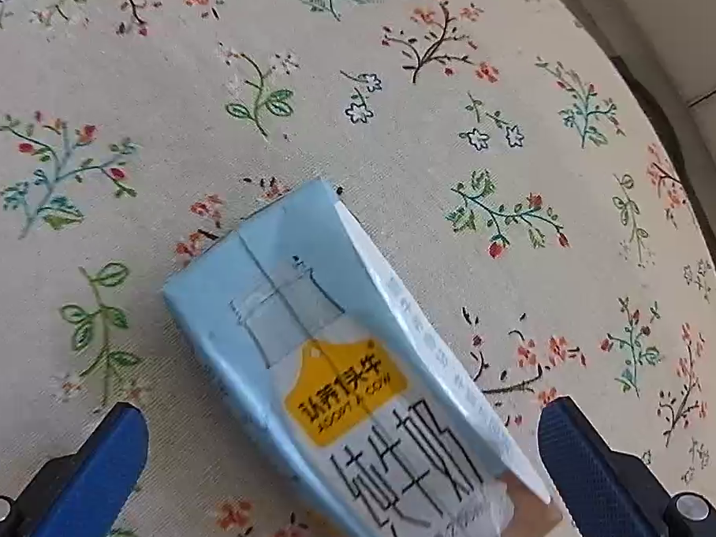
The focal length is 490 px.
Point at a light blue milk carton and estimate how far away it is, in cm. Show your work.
Position in the image: (323, 354)
Endpoints: (277, 467), (445, 344)
Size in pixels = sqrt((445 - 277)**2 + (467 - 344)**2) = 208 px
Actual size ~ 5.2 cm
Distance from the camera = focal length * actual size / size in pixels = 490 * 5.2 / 208 = 12.2 cm
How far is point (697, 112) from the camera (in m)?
0.585
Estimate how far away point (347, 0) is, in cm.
17.7
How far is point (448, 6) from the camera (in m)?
0.189
